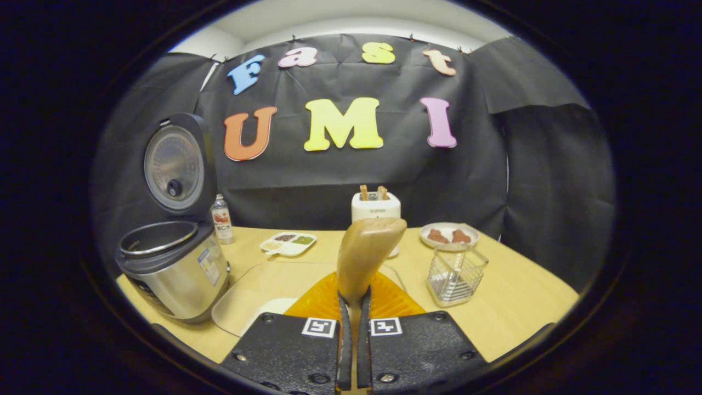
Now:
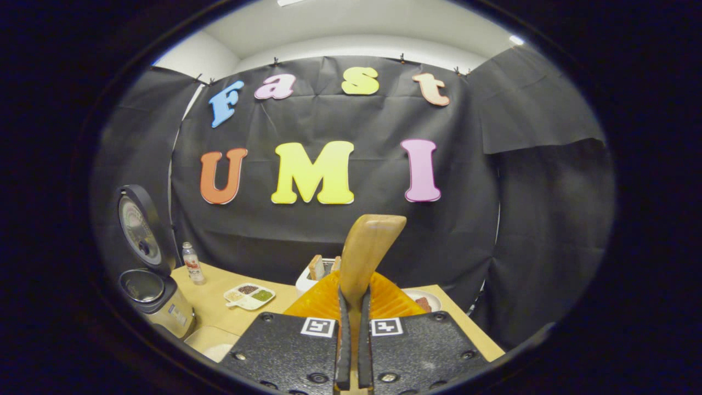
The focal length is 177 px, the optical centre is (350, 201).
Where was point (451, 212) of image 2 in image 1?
[466, 159]
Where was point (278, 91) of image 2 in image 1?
[302, 60]
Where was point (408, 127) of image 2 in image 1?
[424, 89]
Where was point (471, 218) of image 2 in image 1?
[484, 167]
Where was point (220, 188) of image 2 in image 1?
[247, 145]
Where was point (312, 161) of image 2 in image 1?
[343, 113]
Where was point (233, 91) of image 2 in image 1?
[254, 63]
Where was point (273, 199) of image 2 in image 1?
[306, 147]
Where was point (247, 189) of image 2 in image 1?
[278, 141]
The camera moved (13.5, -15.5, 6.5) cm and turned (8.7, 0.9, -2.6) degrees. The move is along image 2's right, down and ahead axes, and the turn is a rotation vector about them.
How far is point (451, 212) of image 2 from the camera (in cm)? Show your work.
In image 1: (466, 159)
Lens distortion: too large to triangulate
Depth ≈ 72.6 cm
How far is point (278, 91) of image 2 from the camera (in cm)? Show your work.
In image 1: (302, 60)
Lens distortion: too large to triangulate
Depth ≈ 71.8 cm
